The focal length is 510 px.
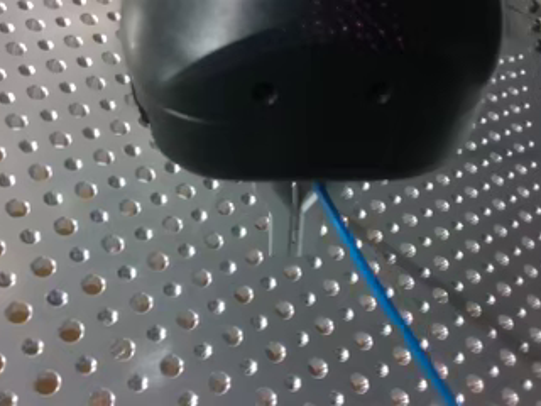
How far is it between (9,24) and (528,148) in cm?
33.1

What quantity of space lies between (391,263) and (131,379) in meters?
0.144

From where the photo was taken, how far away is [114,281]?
0.207m

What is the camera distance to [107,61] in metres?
0.270

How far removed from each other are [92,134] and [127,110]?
0.074 ft

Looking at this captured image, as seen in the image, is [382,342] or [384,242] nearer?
[382,342]

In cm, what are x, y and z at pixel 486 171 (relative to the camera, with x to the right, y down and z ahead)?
(13.7, -2.0, 33.4)

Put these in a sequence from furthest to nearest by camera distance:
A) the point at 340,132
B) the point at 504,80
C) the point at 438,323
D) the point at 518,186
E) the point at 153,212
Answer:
the point at 504,80
the point at 518,186
the point at 438,323
the point at 153,212
the point at 340,132

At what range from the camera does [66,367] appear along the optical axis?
184 millimetres

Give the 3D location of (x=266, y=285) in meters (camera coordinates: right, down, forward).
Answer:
(-0.002, 0.038, 0.234)

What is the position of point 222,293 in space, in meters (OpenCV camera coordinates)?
(-0.021, 0.040, 0.222)

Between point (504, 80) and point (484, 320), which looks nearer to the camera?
point (484, 320)

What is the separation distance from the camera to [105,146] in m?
0.239

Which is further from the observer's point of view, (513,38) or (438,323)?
(513,38)

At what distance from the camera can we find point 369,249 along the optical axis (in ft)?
0.873

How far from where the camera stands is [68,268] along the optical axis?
203 millimetres

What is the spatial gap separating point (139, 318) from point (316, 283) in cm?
8.5

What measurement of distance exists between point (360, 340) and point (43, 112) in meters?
0.181

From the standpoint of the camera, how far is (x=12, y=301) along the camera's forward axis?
0.621 feet

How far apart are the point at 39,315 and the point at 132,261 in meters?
0.042

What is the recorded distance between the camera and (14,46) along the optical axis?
0.251m

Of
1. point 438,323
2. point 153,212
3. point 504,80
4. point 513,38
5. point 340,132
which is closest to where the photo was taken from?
point 340,132

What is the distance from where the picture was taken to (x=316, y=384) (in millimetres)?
217
